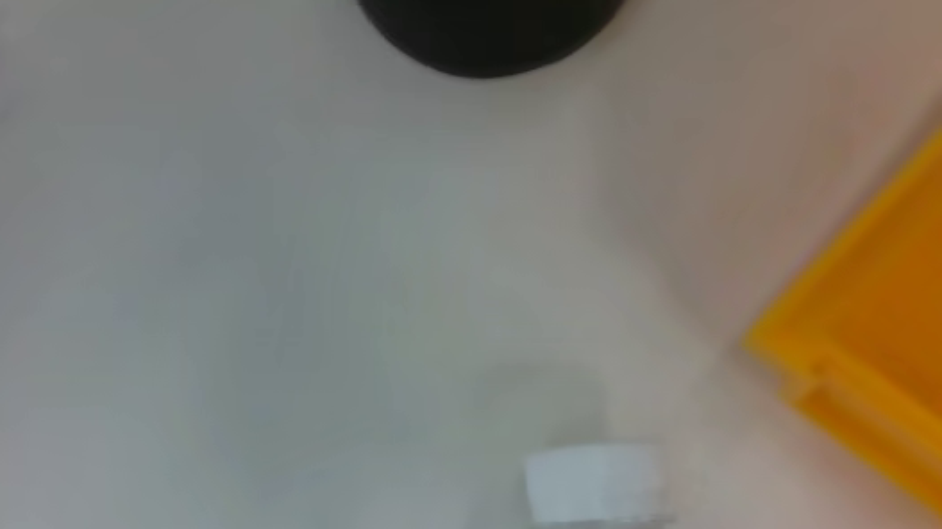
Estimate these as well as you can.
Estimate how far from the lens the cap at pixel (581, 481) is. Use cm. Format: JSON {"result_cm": 24.4}
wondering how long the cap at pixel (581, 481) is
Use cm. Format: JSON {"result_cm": 3.2}
